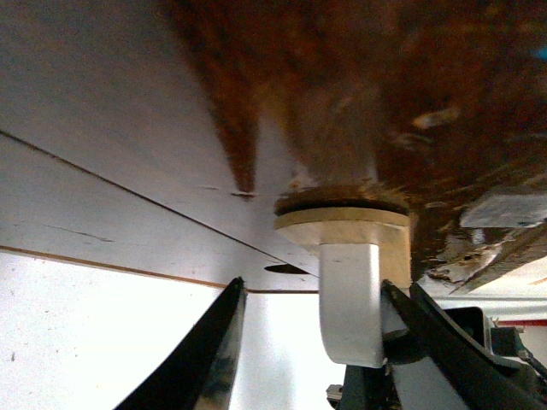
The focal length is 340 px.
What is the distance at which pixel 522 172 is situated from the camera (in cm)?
5.0

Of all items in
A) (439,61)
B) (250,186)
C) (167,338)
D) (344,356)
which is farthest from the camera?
(167,338)

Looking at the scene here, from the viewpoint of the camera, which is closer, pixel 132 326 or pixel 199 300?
pixel 132 326

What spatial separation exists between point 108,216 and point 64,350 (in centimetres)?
12.7

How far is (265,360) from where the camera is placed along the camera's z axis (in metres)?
0.39

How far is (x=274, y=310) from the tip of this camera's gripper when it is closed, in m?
0.34

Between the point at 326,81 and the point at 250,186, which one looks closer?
the point at 326,81

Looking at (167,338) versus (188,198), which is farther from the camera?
(167,338)

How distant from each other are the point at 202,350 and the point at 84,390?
0.515 ft

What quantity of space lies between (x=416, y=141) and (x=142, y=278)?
8.55 inches

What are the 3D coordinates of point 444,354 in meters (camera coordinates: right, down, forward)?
(0.035, 0.030, 0.070)

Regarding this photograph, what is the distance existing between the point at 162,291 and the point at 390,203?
211 millimetres

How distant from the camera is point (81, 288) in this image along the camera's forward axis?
0.18 m

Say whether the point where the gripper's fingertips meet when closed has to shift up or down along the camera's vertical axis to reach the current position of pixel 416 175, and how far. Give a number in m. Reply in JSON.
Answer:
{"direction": "up", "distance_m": 0.027}

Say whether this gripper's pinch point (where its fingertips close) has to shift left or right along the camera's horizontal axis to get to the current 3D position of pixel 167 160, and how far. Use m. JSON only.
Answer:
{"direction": "left", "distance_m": 0.025}

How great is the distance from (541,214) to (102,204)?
0.308 feet

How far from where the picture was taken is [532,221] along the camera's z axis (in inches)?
2.88

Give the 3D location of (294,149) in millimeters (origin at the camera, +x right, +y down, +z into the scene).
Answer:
(3, -8, 47)

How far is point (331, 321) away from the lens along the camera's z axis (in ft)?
0.27

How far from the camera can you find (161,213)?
84mm

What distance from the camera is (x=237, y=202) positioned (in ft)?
0.24

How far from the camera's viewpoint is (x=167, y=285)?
0.25m

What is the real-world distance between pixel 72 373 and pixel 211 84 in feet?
0.65

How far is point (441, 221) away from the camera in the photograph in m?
0.08

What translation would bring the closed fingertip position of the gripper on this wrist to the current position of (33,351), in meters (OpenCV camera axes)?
(-0.122, 0.045, 0.057)

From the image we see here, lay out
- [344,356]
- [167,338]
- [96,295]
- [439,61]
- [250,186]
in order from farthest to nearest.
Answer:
[167,338], [96,295], [344,356], [250,186], [439,61]

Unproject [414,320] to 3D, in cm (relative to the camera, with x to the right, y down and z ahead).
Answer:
(3.3, 2.6, 7.9)
